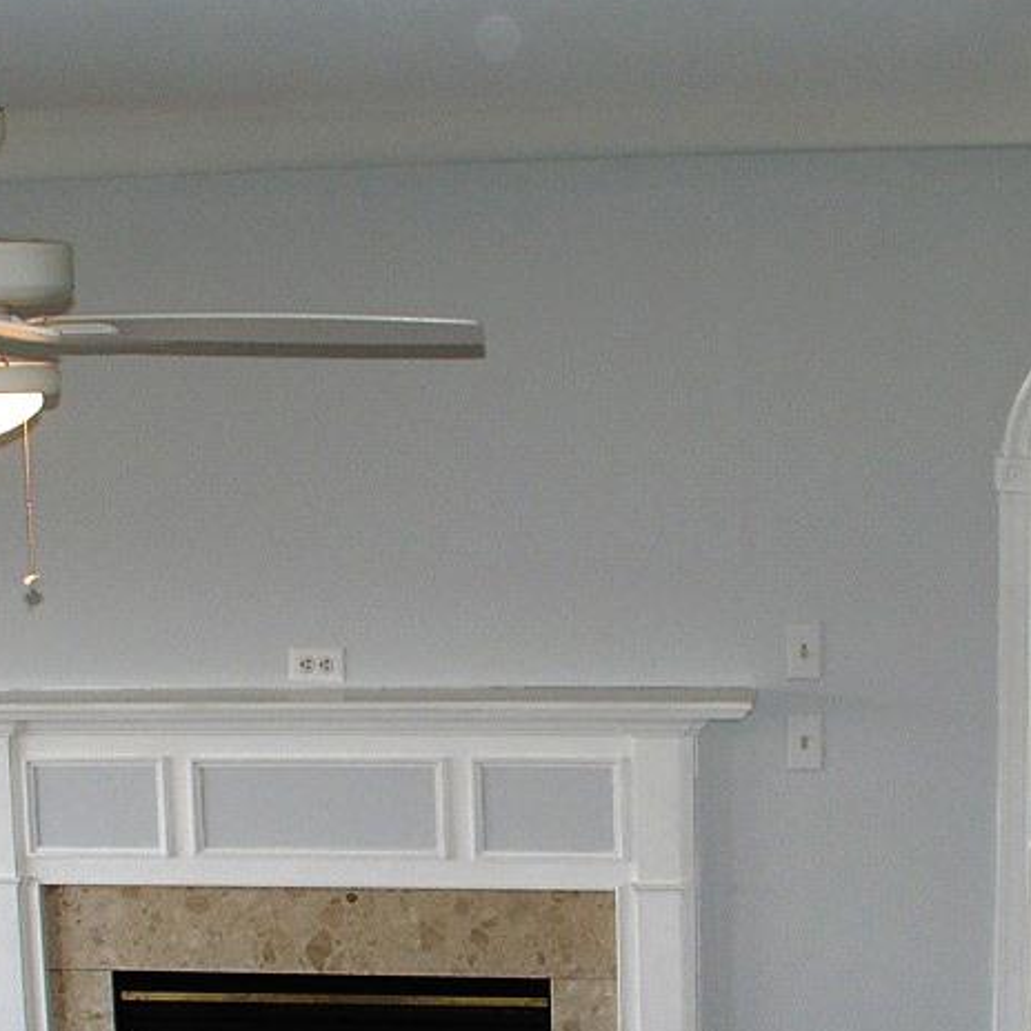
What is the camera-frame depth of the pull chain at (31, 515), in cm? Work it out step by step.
Opposite edges: (30, 424), (33, 608)
Real size across the line of sight ≈ 25.0 cm
Size in the image = √((33 - 30)² + (608 - 424)²) = 184 px
Focal length ≈ 2490 px
Distance from the camera = focal length × real size / size in the image = 2490 × 25.0 / 184 = 338.3 cm
